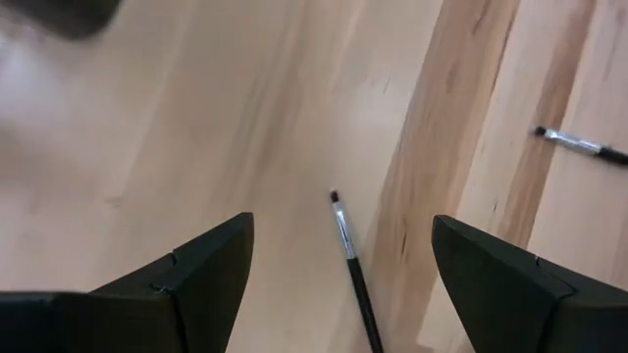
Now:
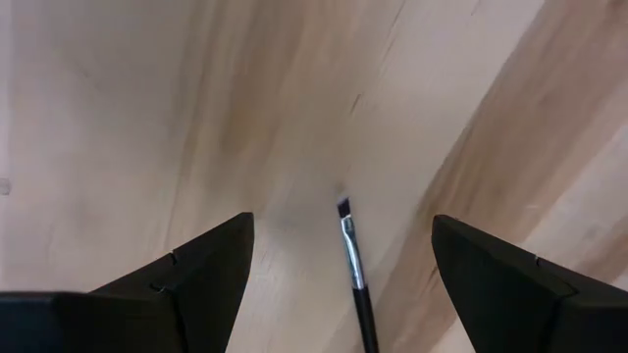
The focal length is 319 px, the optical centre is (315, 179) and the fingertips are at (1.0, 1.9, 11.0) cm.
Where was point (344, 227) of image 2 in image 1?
[336, 208]
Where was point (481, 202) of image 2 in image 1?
[419, 191]
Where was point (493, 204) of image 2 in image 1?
[426, 191]
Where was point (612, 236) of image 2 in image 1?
[511, 206]
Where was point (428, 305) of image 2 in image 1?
[405, 274]
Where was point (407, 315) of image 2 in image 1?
[392, 287]
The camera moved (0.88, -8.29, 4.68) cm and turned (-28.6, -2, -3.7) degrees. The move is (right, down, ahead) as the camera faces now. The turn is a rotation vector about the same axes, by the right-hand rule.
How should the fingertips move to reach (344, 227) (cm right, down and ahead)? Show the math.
Match in image 1: (336, 208)
Lens distortion: small
With the camera's turn undone = (336, 208) rotated by (28.6, 2, 3.7) degrees = (353, 43)
Shift in y = 43 − 227 = -184 px
Pixels from centre = 43 − 179 = -136 px
Depth = (focal length × move down − pixels from centre × move ahead) / shift = (319 × (-8.29) − (-136) × 4.68) / (-184) = (-2644.51 − (-636.48)) / (-184) = -2008.03 / (-184) = 10.9 cm
Right of the camera = (x − centre x) × depth / focal length = (344 − 315) × 10.9 / 319 = 1.0 cm
Down from the camera = (y − centre y) × depth / focal length = (227 − 179) × 10.9 / 319 = 1.6 cm
Offset = (right, down, depth) − fingertips = (1.0, 1.6, 10.9) − (1.0, 1.9, 11.0) = (0.0, -0.3, -0.1) cm
Between the fingers? yes
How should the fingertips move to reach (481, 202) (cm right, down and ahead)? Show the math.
Match in image 1: (419, 191)
Lens distortion: small
With the camera's turn undone = (419, 191) rotated by (28.6, 2, 3.7) degrees = (449, 28)
Shift in y = 28 − 202 = -174 px
Pixels from centre = 28 − 179 = -151 px
Depth = (focal length × move down − pixels from centre × move ahead) / shift = (319 × (-8.29) − (-151) × 4.68) / (-174) = (-2644.51 − (-706.68)) / (-174) = -1937.83 / (-174) = 11.1 cm
Right of the camera = (x − centre x) × depth / focal length = (481 − 315) × 11.1 / 319 = 5.8 cm
Down from the camera = (y − centre y) × depth / focal length = (202 − 179) × 11.1 / 319 = 0.8 cm
Offset = (right, down, depth) − fingertips = (5.8, 0.8, 11.1) − (1.0, 1.9, 11.0) = (4.8, -1.1, 0.1) cm
Between the fingers? maybe
